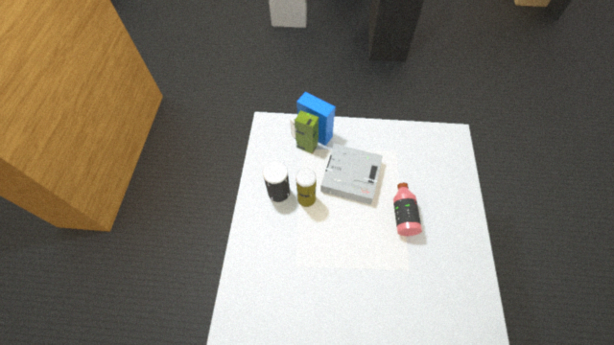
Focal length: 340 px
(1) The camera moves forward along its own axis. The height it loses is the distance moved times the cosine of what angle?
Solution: 30°
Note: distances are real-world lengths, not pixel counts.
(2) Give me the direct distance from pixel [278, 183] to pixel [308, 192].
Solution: 8 centimeters
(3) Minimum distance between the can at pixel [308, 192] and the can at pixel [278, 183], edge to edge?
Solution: 2 centimeters
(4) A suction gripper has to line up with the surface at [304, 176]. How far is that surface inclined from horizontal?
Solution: 0°
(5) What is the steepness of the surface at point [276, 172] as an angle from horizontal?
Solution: 0°
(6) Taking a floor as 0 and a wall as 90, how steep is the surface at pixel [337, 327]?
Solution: 0°
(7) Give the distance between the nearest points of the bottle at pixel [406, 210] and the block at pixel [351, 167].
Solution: 5 centimeters
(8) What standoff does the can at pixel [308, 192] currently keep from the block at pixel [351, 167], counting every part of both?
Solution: 2 centimeters
